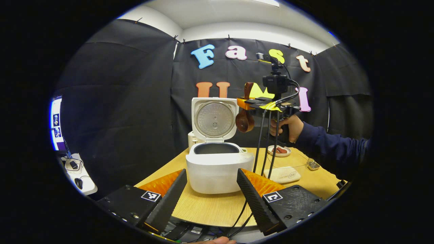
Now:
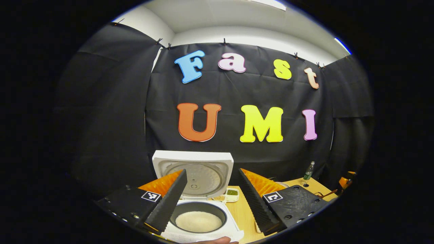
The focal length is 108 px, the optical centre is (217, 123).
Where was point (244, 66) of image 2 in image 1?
[245, 55]
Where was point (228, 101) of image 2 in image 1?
[234, 80]
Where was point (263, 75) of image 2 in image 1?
[261, 61]
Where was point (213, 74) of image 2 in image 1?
[222, 61]
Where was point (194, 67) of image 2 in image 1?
[207, 56]
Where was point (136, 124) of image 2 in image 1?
[162, 100]
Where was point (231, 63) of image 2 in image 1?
[235, 53]
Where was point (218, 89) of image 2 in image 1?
[227, 71]
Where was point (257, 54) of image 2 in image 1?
[255, 46]
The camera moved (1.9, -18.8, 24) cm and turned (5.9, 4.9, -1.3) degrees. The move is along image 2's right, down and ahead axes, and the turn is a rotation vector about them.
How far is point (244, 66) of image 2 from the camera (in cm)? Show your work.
In image 1: (245, 55)
Lens distortion: too large to triangulate
Depth ~ 79.8 cm
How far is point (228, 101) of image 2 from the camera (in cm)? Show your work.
In image 1: (234, 80)
Lens distortion: too large to triangulate
Depth ~ 78.8 cm
